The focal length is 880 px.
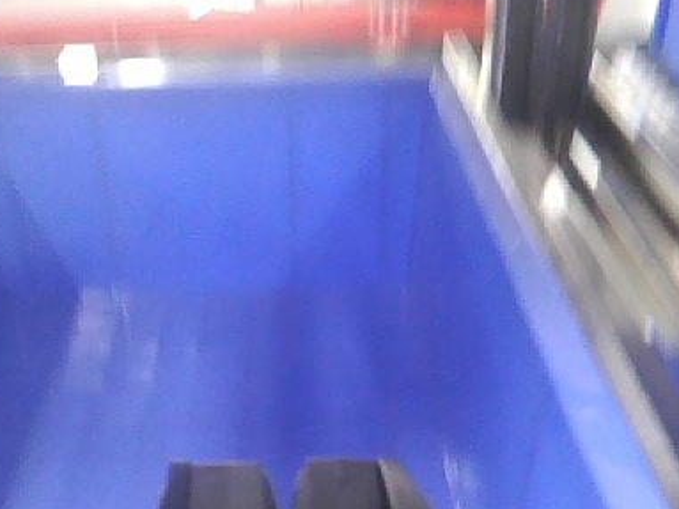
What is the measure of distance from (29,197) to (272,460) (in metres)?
0.27

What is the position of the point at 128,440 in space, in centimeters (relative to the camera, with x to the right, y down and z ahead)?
(-12.9, 11.5, 53.0)

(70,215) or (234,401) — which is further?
(70,215)

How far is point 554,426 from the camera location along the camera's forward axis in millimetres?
322

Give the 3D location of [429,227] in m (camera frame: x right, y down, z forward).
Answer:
(0.060, -0.017, 0.592)

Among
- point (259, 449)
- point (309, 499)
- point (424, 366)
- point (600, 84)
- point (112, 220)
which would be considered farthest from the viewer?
point (600, 84)

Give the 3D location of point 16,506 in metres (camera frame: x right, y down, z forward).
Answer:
(-0.180, 0.141, 0.481)

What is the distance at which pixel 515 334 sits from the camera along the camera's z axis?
376mm

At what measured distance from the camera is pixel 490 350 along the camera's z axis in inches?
16.73

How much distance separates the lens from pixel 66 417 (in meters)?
0.55

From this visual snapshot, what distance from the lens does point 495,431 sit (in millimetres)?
413

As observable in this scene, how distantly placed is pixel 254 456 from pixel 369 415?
8.0 centimetres

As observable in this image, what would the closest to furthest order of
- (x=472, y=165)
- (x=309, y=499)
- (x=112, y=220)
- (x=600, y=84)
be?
1. (x=309, y=499)
2. (x=472, y=165)
3. (x=112, y=220)
4. (x=600, y=84)

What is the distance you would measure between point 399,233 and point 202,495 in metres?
0.57

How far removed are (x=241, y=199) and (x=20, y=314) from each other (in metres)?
0.19

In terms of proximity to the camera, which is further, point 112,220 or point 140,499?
point 112,220

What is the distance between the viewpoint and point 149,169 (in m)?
0.63

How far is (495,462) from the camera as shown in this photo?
0.41m

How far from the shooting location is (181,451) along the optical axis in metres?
0.52

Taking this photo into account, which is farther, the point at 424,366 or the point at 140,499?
the point at 424,366

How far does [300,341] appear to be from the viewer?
621mm

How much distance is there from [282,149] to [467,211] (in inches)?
7.76

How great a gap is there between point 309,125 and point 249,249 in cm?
10.6
